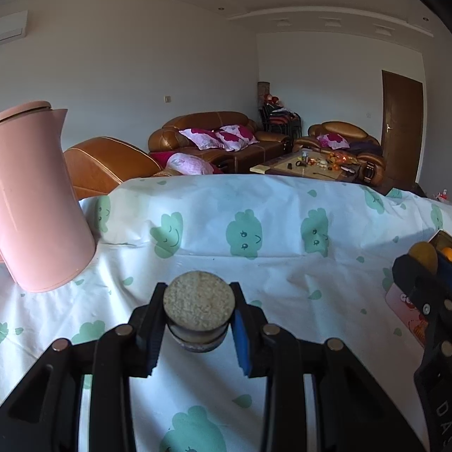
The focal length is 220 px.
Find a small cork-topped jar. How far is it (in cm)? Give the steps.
Pixel: (198, 299)
Endpoints: (163, 300), (228, 321)
Size in pixels = √((228 − 163)² + (321 − 300)²) = 68 px
True size ≈ 3.0 cm
Depth = focal length × true size / size in pixels = 220 × 3.0 / 68 = 9.7 cm
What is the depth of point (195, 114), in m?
2.573
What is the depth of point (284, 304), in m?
0.182
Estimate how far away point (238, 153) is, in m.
2.308
